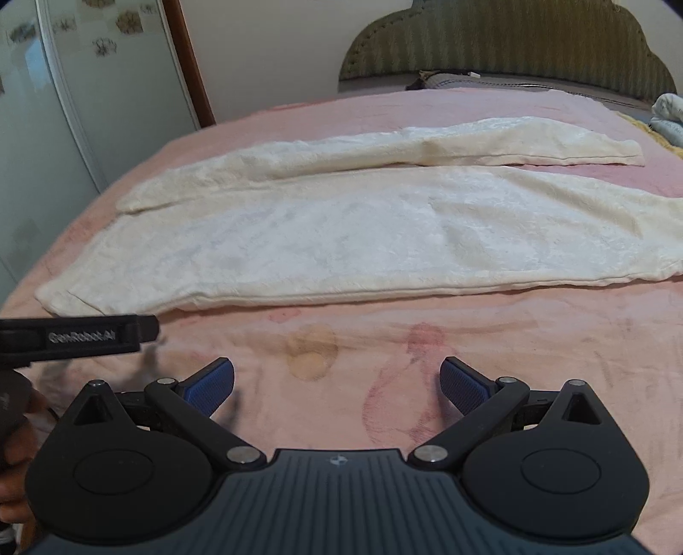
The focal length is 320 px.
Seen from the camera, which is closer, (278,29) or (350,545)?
(350,545)

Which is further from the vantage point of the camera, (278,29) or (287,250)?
(278,29)

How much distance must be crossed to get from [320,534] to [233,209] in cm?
31.2

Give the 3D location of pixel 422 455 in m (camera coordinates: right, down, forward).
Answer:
(0.016, 0.033, 0.058)

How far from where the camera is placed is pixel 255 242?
0.254 meters

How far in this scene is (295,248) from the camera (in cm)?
23.7

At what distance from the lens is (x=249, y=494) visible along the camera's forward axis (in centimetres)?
4.6

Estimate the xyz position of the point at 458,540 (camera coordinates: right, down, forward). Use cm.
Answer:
(1.7, 3.8, 3.6)

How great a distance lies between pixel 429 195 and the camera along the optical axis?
27.1 cm

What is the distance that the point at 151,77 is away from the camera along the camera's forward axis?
1.109 metres

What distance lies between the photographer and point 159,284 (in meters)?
0.237

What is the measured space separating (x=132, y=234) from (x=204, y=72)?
1.424 meters

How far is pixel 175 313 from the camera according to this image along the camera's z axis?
8.45 inches

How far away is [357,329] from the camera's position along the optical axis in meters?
0.177

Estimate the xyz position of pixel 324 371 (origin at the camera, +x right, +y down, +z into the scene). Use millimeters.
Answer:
(-11, 41, 163)

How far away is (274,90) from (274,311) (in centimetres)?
149.3

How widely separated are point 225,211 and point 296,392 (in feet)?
0.726

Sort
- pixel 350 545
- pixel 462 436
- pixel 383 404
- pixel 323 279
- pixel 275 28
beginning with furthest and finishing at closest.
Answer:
pixel 275 28 → pixel 323 279 → pixel 383 404 → pixel 462 436 → pixel 350 545

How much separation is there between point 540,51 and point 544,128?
137.9 cm

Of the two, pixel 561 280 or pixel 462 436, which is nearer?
pixel 462 436

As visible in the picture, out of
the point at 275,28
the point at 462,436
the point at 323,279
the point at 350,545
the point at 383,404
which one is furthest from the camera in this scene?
the point at 275,28

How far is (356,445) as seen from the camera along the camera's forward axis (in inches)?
5.23

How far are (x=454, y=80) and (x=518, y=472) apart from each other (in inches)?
53.69
